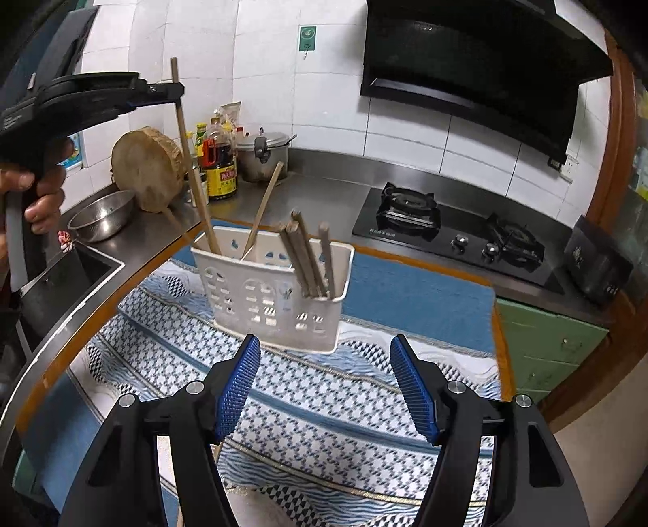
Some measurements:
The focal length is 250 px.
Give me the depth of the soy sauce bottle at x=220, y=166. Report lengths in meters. 0.729 m
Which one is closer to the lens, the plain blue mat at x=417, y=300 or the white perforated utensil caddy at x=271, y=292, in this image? The white perforated utensil caddy
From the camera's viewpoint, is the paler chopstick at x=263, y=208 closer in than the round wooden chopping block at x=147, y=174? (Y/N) Y
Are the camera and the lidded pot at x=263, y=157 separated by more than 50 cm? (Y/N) Y
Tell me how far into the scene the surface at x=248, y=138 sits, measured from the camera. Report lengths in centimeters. 86.8 cm
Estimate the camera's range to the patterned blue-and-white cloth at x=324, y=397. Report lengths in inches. 11.3 in
